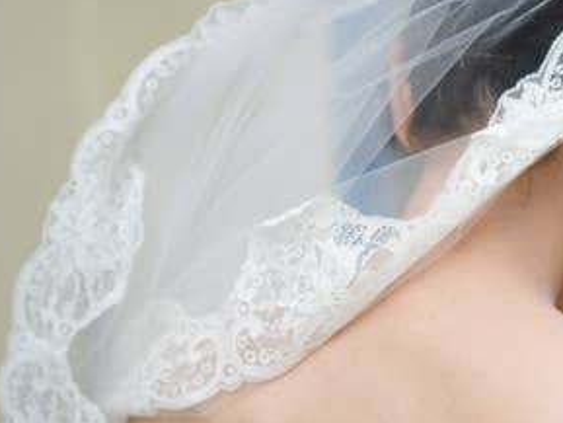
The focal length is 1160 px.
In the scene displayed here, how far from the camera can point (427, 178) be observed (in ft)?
3.61

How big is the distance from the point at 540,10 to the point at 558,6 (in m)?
0.02

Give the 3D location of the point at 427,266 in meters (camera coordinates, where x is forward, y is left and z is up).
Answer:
(1.06, -0.13, -0.05)

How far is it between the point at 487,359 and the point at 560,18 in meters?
0.34

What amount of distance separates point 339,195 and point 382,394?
0.23 meters

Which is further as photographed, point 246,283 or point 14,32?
point 14,32

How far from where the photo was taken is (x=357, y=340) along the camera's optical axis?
1.07 m

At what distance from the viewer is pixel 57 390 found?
4.49ft

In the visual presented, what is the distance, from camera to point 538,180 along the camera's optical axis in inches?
43.4

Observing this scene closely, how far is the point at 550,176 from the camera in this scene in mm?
1109

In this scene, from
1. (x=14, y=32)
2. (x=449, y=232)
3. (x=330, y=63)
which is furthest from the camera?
(x=14, y=32)

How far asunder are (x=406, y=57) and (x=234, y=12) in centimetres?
28

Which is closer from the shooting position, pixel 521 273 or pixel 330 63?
pixel 521 273

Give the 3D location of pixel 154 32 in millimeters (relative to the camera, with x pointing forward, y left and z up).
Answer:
(2220, 235, 336)

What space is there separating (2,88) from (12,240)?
0.28 m

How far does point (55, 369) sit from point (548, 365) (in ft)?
2.10

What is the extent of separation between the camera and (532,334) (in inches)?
38.5

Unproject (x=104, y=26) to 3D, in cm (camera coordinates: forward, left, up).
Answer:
(230, 34, 36)

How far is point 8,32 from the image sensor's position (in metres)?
2.16

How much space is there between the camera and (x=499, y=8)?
109 cm

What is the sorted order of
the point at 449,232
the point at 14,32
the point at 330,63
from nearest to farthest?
1. the point at 449,232
2. the point at 330,63
3. the point at 14,32

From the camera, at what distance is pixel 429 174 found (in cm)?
110
